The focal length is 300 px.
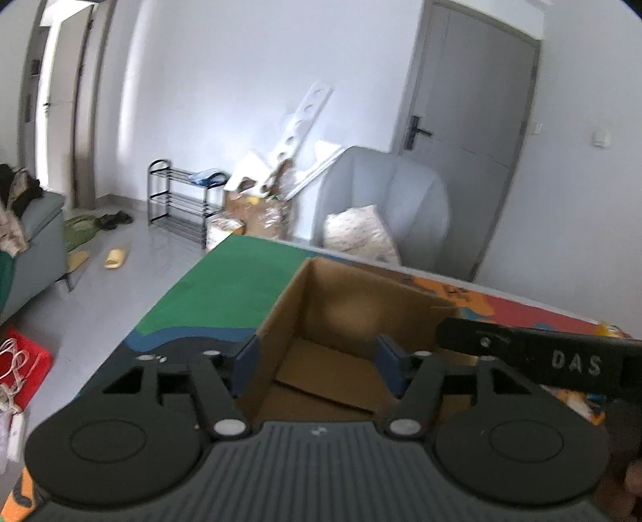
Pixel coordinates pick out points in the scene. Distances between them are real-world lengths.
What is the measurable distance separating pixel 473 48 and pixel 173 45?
6.996ft

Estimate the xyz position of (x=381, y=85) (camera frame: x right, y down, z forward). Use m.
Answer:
(0.400, -1.144, 1.585)

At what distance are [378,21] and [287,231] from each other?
154.5cm

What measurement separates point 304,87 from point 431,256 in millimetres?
1391

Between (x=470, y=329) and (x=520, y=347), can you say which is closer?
(x=520, y=347)

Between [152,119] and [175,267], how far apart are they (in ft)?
4.165

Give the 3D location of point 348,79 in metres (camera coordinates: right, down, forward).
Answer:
(0.193, -1.187, 1.599)

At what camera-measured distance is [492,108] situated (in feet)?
4.900

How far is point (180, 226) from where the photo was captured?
209.1 centimetres

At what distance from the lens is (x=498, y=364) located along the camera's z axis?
85 millimetres

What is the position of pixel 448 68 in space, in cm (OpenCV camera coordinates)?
(82.4, -126.5, 143.9)

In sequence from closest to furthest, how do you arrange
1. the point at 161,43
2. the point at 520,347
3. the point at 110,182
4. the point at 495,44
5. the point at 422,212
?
the point at 520,347 < the point at 422,212 < the point at 495,44 < the point at 161,43 < the point at 110,182

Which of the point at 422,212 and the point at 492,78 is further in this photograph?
the point at 492,78

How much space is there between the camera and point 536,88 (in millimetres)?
1315

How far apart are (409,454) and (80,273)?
1.963 m

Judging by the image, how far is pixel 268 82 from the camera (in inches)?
65.96

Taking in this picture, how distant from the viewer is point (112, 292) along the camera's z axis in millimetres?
1339

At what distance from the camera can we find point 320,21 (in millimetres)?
1438

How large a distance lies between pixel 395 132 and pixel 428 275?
1465mm

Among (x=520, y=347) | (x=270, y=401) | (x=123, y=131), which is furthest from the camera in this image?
(x=123, y=131)

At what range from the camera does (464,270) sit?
2017 millimetres

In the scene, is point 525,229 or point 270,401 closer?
point 270,401

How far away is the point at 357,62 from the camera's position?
1.538 meters
